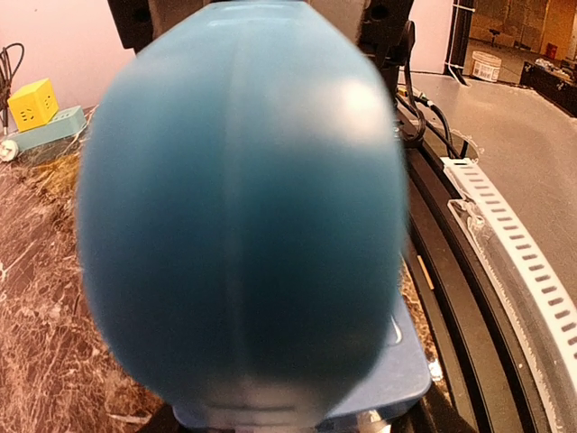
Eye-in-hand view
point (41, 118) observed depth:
14.0 inches
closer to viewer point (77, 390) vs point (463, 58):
point (77, 390)
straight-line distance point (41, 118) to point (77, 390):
16.3 inches
